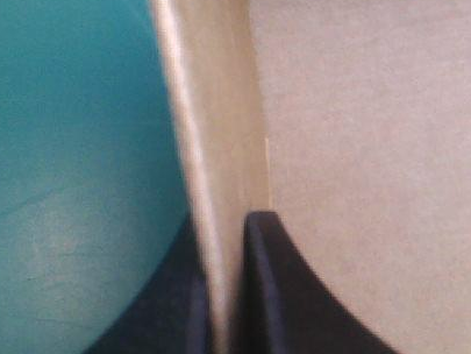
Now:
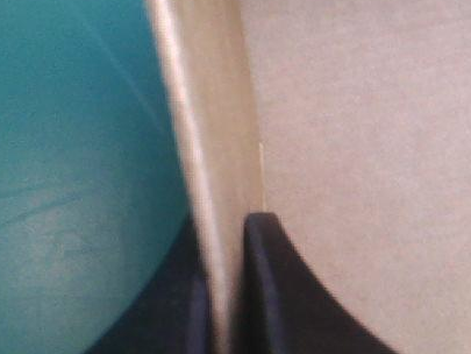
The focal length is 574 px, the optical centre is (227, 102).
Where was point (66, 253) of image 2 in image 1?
[123, 211]
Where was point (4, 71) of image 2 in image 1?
[75, 55]
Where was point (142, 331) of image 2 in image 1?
on the gripper
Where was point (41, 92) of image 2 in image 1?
[106, 73]
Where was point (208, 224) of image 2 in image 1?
moved
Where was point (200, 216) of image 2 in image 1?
moved
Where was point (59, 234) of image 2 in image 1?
[117, 195]
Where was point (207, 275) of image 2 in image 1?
on the gripper
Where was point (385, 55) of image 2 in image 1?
[401, 44]
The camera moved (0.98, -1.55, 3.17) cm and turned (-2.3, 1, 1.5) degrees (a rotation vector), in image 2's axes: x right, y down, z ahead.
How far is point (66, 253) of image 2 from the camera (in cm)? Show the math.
Same point in image 1: (123, 211)
Lens distortion: small
Without the rotation = (123, 211) rotated by (2.3, -1, -1.5) degrees = (116, 190)
Parallax in y = 190 - 253 = -63 px
Pixels from centre = 190 - 102 = 88 px
Depth = (focal length × move down - pixels from centre × move ahead) / parallax = (574 × (-1.55) - 88 × 3.17) / (-63) = (-889.7 - 278.96) / (-63) = -1168.66 / (-63) = 18.6 cm
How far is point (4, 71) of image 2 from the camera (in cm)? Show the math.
Same point in image 1: (75, 55)
Lens distortion: small
Without the rotation = (75, 55) rotated by (2.3, -1, -1.5) degrees = (62, 36)
Parallax in x = 62 - 4 = 58 px
Pixels from centre = 62 - 227 = -165 px
Depth = (focal length × move right - pixels from centre × move ahead) / parallax = (574 × 0.98 - (-165) × 3.17) / 58 = (562.52 - (-523.05)) / 58 = 1085.57 / 58 = 18.7 cm
